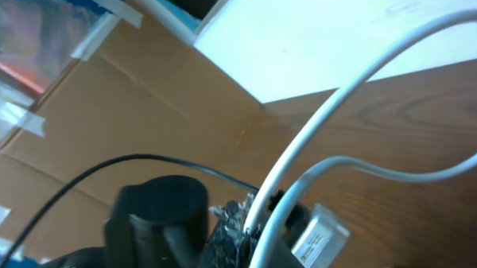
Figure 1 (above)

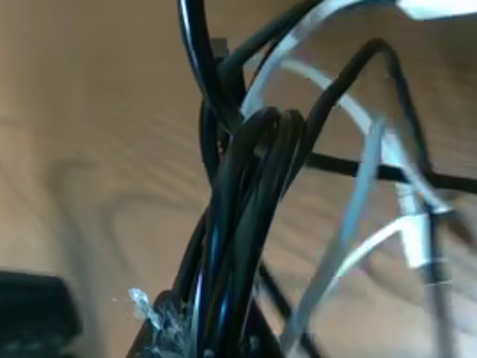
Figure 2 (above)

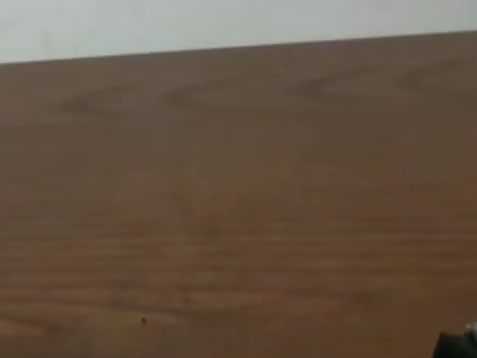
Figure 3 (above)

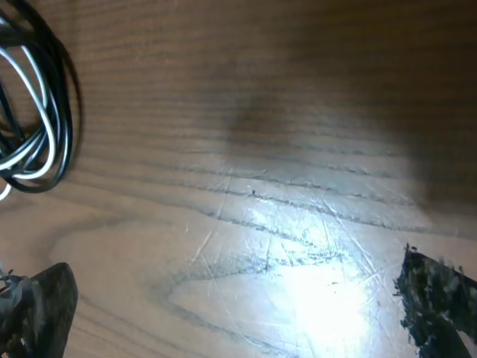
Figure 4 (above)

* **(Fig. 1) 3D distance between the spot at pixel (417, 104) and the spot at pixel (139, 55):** 81 cm
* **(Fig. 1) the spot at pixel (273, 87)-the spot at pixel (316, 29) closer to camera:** the spot at pixel (316, 29)
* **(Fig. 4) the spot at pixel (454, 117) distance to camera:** 11 cm
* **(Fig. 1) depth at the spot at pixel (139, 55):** 87 cm
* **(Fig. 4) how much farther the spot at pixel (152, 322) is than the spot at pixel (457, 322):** 11 cm
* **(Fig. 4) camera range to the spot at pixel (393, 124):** 11 cm
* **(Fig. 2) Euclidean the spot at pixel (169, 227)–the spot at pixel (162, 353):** 26 cm
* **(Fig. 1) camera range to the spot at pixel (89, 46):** 82 cm
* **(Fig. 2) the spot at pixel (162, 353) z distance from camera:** 8 cm
